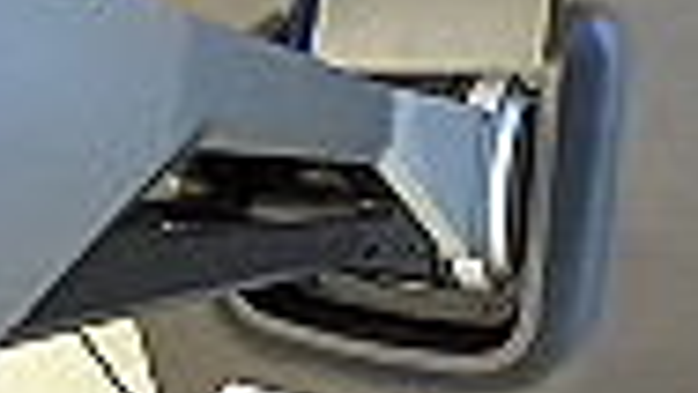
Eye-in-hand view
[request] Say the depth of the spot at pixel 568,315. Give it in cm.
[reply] Around 37.8 cm.
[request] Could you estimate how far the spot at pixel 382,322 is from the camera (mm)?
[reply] Around 447 mm.
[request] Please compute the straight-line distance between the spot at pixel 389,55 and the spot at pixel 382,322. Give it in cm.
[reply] Around 19.2 cm.
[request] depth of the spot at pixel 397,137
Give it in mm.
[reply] Around 296 mm.
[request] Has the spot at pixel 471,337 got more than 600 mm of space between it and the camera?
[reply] No.
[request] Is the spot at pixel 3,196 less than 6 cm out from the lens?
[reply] No.
